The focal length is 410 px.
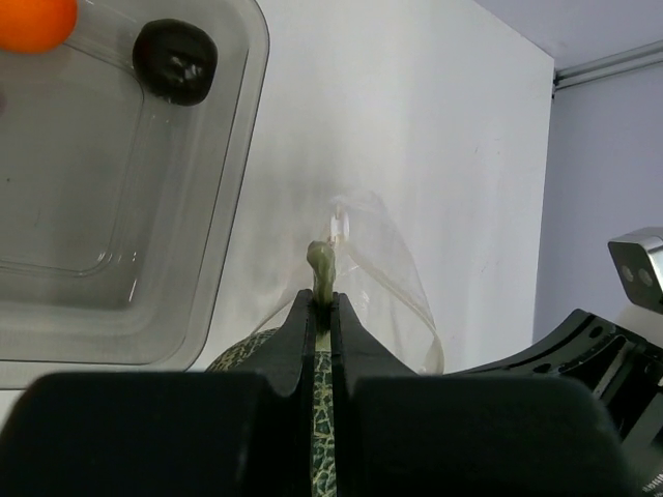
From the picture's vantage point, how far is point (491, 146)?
65.1cm

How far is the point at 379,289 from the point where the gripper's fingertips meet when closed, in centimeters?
37.0

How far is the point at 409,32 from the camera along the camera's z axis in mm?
532

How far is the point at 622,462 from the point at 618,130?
2.961 feet

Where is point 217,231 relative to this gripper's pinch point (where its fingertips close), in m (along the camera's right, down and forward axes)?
(-0.087, -0.035, 0.161)

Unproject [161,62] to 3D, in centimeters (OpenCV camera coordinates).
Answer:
(-13.3, -14.7, 30.9)

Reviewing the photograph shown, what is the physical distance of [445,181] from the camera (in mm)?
589

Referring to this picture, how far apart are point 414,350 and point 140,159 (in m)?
0.409

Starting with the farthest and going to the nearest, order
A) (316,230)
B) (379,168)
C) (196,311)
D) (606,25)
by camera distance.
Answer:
(606,25) > (379,168) > (316,230) > (196,311)

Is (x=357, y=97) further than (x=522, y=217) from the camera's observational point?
No

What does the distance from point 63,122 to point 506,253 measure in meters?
0.641

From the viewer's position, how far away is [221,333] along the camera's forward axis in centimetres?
39.9

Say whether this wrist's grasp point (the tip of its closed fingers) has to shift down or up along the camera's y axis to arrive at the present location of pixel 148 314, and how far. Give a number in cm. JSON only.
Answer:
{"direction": "down", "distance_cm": 3.6}

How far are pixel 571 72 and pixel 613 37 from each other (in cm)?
11.2

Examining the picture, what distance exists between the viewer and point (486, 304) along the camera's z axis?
26.05 inches

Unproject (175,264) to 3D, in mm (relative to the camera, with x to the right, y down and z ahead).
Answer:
(-145, 11, 371)

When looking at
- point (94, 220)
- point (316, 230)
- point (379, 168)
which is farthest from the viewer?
point (379, 168)

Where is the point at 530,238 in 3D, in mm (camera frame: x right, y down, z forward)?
(363, -25, 738)

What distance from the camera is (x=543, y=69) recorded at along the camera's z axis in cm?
73.7

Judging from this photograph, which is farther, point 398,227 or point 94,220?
point 398,227

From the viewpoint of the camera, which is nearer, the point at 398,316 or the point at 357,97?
the point at 357,97

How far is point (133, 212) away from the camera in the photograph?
0.348m

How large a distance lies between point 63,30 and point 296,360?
305mm

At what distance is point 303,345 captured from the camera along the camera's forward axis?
0.311 feet

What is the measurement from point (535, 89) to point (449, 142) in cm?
27.3

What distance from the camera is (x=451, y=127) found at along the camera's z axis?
590 millimetres

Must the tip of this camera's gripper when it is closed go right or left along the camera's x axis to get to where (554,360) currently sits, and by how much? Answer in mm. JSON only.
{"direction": "right", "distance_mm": 117}
